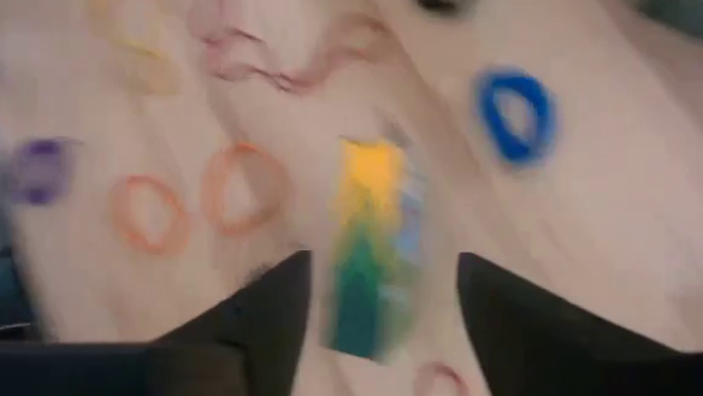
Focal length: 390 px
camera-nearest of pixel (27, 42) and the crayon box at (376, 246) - The crayon box at (376, 246)
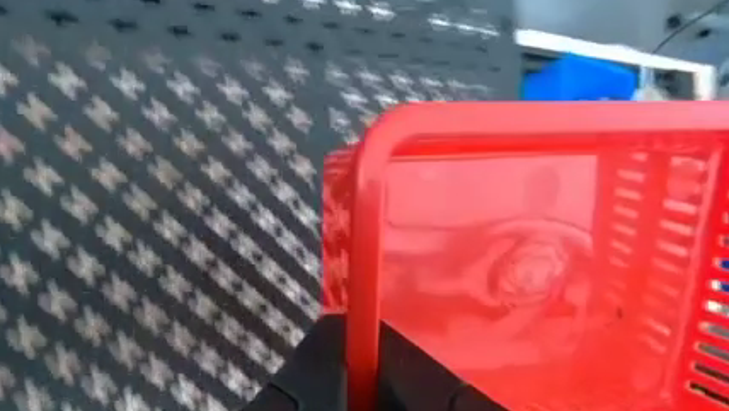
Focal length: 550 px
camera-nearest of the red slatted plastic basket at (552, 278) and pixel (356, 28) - The red slatted plastic basket at (552, 278)
